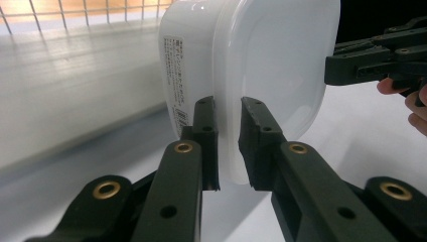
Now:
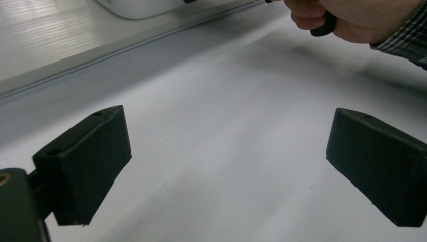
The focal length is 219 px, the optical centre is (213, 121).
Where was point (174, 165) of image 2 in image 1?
out of view
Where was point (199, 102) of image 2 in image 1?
hidden
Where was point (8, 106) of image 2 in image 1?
out of view
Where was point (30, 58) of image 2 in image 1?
[17, 143]
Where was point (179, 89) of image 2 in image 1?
hidden
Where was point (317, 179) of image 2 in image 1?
out of view
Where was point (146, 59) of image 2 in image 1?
[138, 140]
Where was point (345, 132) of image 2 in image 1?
on the gripper
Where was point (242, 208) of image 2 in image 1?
out of view
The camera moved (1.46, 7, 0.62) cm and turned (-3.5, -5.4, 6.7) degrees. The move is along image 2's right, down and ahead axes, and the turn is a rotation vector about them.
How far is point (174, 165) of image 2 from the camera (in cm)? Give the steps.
Match in image 1: out of view, so can't triangulate
Depth by eye ≈ 14.5 cm
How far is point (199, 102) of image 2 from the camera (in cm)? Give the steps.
Match in image 1: hidden, so can't triangulate
Depth by eye ≈ 18.3 cm
